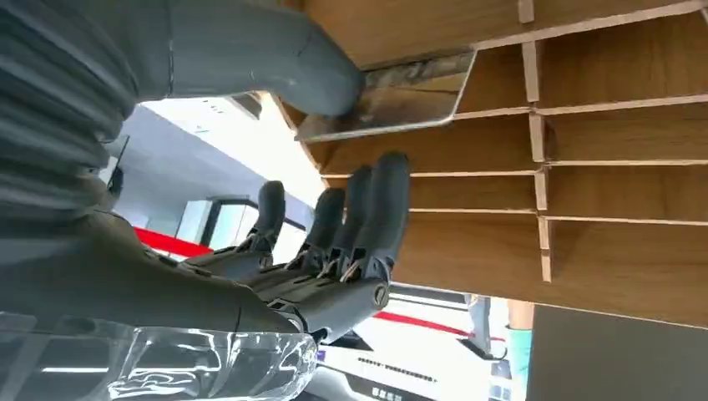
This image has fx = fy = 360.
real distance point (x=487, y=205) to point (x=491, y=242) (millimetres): 52
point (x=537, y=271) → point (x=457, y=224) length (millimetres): 54
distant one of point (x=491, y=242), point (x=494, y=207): point (x=491, y=242)
